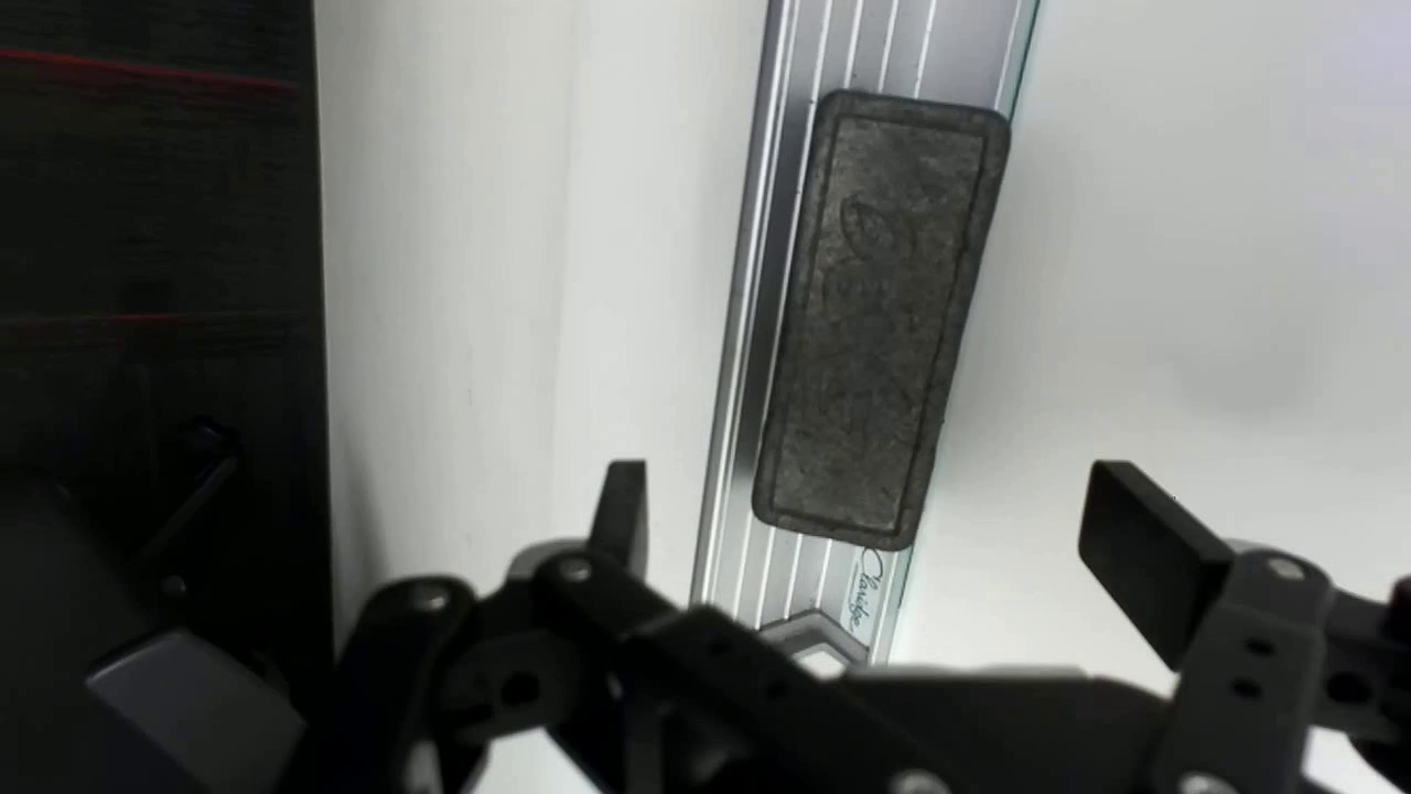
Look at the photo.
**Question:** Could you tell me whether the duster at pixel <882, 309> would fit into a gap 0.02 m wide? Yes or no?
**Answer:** No.

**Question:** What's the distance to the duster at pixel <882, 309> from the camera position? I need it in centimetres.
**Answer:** 21

